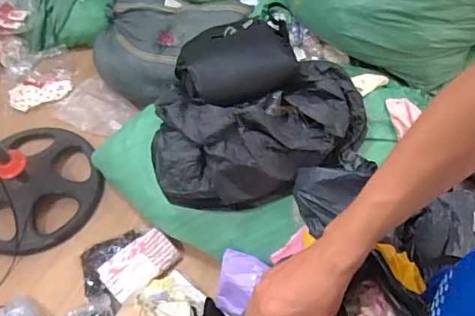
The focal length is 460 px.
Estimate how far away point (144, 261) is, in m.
1.376
